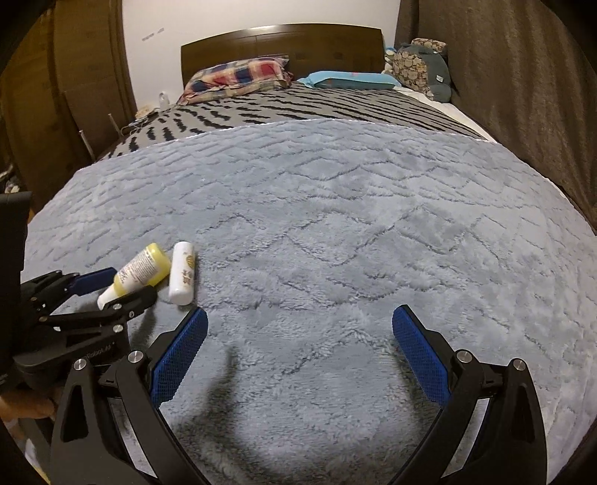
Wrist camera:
i need the depth for the stuffed toy seen at (422,71)

Looks like 0.912 metres.

i need the depth for the blue pillow seen at (351,80)

Looks like 1.005 metres.

i need the depth for the plaid pillow seen at (239,77)

Looks like 1.017 metres.

